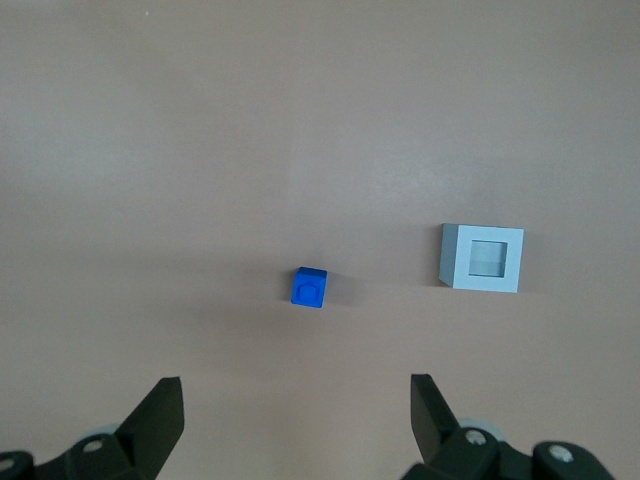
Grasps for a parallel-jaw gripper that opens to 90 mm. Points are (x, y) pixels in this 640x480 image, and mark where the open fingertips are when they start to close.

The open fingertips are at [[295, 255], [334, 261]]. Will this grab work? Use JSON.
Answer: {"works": false, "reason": "misses"}

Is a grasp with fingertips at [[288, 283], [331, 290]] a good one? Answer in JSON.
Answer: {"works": true}

